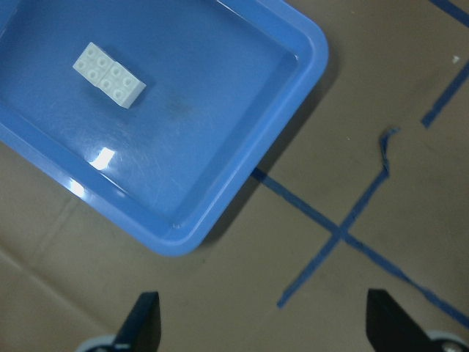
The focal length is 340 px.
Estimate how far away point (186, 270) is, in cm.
36.5
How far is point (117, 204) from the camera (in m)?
0.344
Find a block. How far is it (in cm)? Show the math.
Pixel: (95, 65)
Endpoints: (100, 87), (118, 63)
Apparent size = sqrt((118 - 100)^2 + (87 - 63)^2) = 30 px
Actual size: about 3.1 cm
Distance from the camera = focal length * actual size / apparent size = 340 * 3.1 / 30 = 35.1 cm
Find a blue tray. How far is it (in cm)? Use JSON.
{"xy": [229, 67], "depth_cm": 34.8}
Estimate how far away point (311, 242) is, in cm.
35.1
